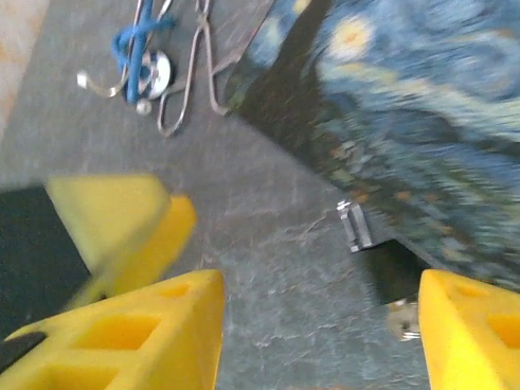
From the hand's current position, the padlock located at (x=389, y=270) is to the right.
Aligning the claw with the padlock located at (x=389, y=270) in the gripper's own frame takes 1.3 inches to the right and 3.0 inches down.
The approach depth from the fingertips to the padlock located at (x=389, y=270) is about 3.3 inches.
